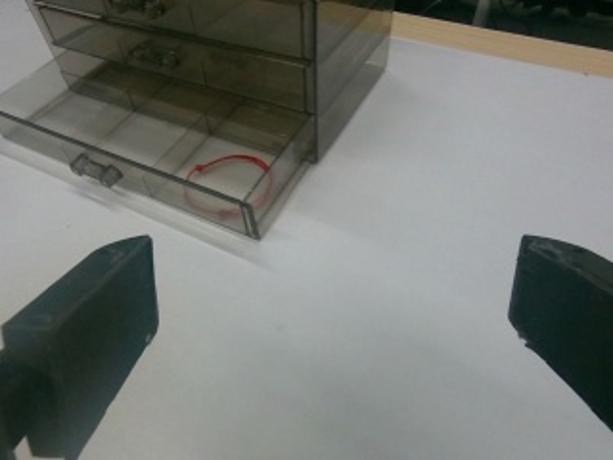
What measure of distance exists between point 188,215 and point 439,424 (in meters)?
0.172

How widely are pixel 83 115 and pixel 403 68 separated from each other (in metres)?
0.261

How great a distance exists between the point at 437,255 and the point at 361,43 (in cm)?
14.5

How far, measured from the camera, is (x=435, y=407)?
176mm

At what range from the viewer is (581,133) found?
0.944ft

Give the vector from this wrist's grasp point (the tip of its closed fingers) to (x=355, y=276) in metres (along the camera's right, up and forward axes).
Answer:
(0.020, -0.018, 0.106)

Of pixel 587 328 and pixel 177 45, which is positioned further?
pixel 177 45

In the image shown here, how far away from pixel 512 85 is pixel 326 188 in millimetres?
183

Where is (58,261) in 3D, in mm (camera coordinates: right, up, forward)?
(-140, -18, 230)

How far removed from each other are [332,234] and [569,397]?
0.132 m

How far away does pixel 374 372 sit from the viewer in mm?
186

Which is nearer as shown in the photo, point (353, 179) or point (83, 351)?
point (83, 351)

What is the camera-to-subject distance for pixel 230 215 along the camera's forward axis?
0.227m

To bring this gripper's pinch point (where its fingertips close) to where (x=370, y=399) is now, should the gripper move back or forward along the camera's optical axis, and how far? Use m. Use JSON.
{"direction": "forward", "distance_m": 0.066}

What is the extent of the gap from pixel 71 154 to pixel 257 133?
0.123 m

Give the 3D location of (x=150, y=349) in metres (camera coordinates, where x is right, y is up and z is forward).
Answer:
(-0.074, -0.057, 0.196)

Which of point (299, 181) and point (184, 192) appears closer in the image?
point (184, 192)

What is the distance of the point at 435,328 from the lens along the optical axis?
199 millimetres

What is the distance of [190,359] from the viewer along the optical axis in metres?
0.192

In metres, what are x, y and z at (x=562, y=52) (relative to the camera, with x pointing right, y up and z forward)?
(0.231, 0.161, 0.381)

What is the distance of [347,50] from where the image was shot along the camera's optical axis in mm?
252

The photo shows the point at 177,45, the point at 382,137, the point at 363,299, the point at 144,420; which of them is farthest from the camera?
the point at 382,137

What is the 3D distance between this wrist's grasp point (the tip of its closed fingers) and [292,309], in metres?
0.102

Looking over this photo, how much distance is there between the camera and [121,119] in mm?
314

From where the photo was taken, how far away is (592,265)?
7.8cm

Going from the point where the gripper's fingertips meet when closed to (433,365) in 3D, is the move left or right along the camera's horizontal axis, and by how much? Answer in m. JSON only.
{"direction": "right", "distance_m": 0.051}

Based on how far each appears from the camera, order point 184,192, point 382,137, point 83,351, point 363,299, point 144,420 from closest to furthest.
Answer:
1. point 83,351
2. point 144,420
3. point 363,299
4. point 184,192
5. point 382,137
